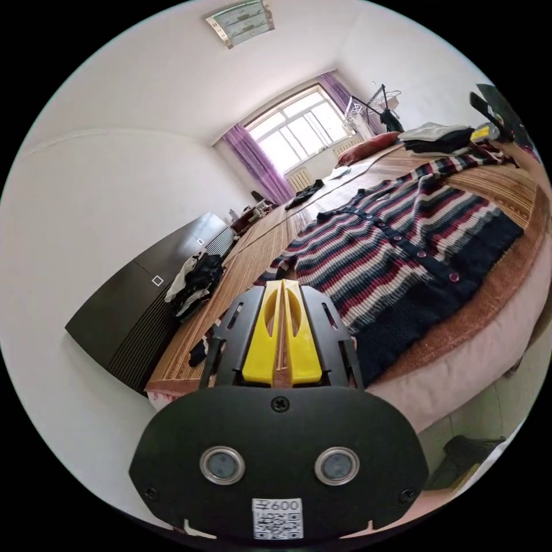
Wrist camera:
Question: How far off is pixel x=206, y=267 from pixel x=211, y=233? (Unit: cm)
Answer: They're about 128.2 centimetres apart.

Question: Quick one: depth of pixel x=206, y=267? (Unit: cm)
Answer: Somewhere near 104.6 centimetres.

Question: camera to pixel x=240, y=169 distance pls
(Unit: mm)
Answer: About 3890 millimetres from the camera.

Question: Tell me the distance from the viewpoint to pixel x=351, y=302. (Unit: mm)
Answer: Roughly 322 millimetres.

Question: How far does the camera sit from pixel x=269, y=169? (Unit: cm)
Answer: The camera is 381.9 centimetres from pixel x=269, y=169.

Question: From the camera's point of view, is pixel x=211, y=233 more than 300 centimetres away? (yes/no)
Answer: No

